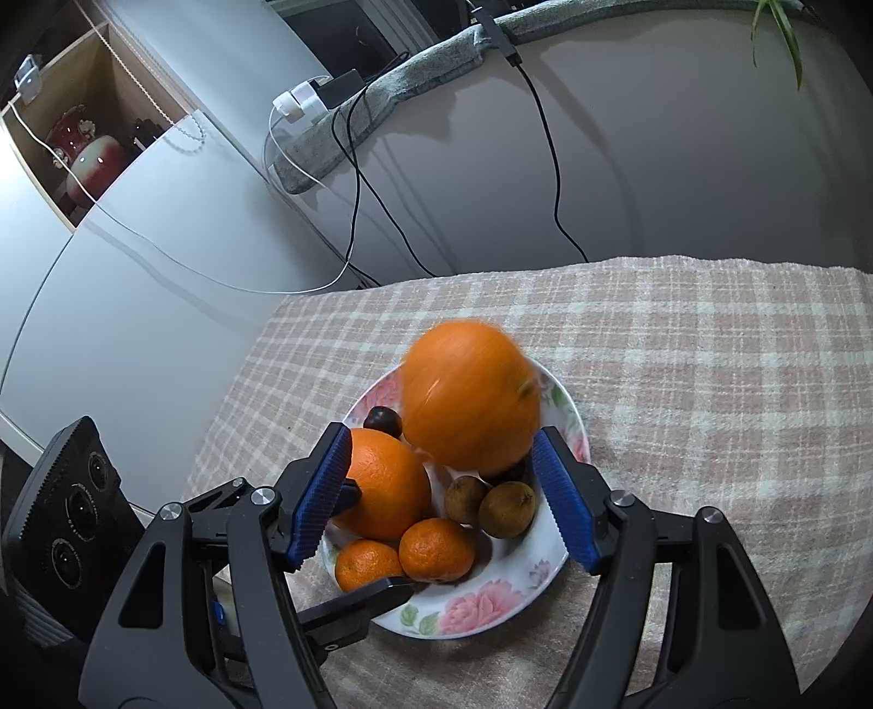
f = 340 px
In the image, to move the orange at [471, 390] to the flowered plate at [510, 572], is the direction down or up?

Down.

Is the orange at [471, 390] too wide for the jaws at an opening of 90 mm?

No.

